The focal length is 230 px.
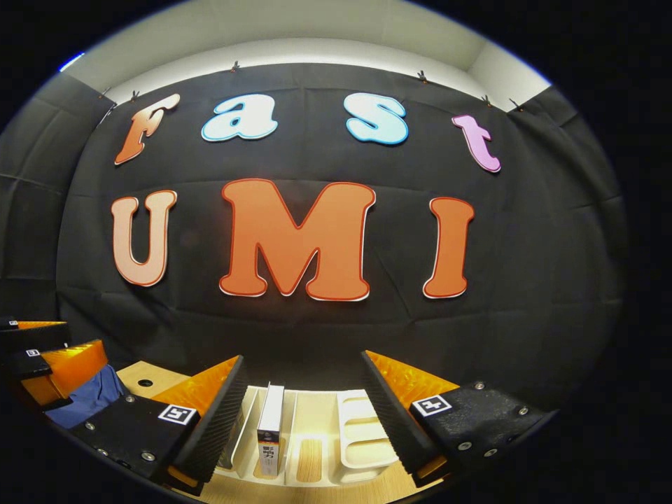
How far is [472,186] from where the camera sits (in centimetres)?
55.8

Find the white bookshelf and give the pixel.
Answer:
(362, 437)

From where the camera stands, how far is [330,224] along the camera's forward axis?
0.494 metres

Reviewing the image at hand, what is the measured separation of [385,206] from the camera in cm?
51.6

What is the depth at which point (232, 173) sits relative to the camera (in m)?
0.486

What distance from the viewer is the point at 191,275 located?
476 millimetres

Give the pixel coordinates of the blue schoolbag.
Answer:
(89, 399)

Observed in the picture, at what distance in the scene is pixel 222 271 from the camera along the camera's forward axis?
1.582 feet

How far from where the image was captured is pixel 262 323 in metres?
0.506

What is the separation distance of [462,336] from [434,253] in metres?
0.326

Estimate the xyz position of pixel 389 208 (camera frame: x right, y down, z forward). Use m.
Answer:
(0.131, -0.117, 0.517)

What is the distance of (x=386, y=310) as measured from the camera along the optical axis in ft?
1.735

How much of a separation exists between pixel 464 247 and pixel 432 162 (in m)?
0.275

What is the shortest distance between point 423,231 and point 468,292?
0.828 feet

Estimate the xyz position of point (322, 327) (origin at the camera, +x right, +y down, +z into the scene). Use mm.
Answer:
(-28, 211, 520)

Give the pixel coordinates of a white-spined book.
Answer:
[269,427]

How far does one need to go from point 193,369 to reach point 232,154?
0.775 metres
